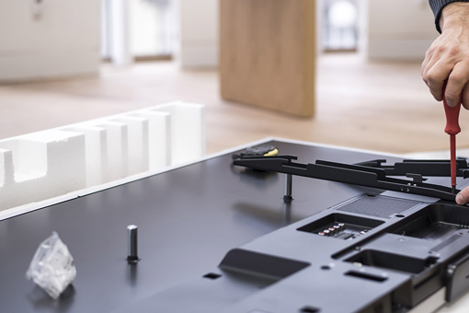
Q1. Along the viewing direction, how far away is the red screwdriver handle in metres? Answer in a sentence.
A1. Seen from the camera, the red screwdriver handle lies at a depth of 1.72 m.

Q2. Give me the width of the plastic bag of screws, please. Measure in metres. Answer in a sentence.
A2. From the image, the width of the plastic bag of screws is estimated at 0.06 m.

